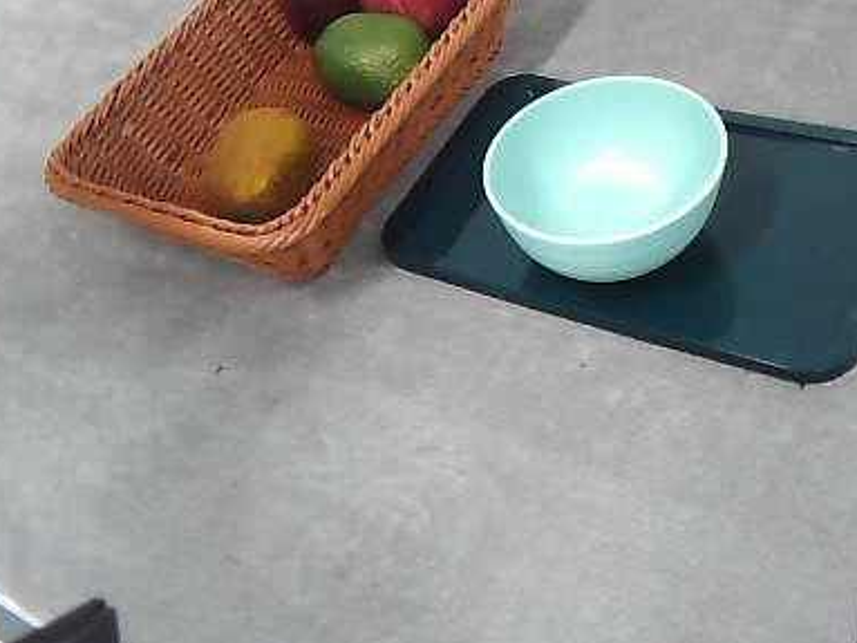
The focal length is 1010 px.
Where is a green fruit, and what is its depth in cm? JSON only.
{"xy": [368, 52], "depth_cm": 59.2}
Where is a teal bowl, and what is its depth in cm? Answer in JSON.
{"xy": [607, 171], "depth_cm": 54.4}
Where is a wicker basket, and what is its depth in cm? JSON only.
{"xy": [128, 160], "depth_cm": 61.6}
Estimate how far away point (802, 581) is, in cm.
40.8
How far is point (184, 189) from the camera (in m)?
0.630
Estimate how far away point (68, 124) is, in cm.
71.4
